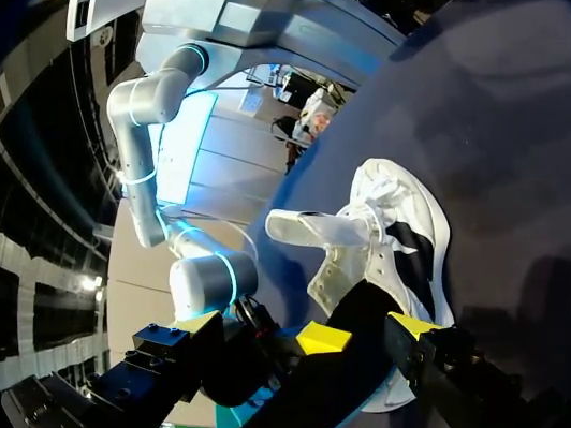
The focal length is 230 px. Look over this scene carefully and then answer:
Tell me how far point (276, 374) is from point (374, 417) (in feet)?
0.529

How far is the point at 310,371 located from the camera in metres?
0.133

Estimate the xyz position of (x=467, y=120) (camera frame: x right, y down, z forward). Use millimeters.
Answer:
(210, -117, 187)

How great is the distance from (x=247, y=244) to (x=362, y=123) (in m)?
0.763

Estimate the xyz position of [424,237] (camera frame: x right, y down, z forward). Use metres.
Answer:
(0.132, 0.021, 0.186)

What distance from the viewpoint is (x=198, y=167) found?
2.382 metres

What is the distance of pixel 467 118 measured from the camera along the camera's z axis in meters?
0.188

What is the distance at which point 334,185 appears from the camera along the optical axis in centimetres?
44.5

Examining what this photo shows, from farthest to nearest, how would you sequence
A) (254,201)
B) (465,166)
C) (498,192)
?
(254,201)
(465,166)
(498,192)

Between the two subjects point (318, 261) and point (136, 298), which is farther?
point (136, 298)

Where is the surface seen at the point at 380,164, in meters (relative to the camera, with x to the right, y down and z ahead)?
(0.113, -0.061, 0.252)

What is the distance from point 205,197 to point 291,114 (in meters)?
1.543

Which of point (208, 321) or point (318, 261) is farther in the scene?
point (318, 261)

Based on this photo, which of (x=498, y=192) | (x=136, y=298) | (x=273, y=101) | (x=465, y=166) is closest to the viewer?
(x=498, y=192)

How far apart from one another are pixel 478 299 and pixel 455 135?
18.8 centimetres

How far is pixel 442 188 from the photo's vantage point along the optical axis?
215 mm

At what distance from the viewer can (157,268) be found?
1914 mm

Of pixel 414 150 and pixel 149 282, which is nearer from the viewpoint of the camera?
pixel 414 150

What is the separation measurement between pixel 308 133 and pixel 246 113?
1.044 m

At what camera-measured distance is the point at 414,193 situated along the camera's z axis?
209mm

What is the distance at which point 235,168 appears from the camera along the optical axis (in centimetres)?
259.0

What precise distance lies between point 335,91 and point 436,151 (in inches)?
95.01

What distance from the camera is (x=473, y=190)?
175 mm
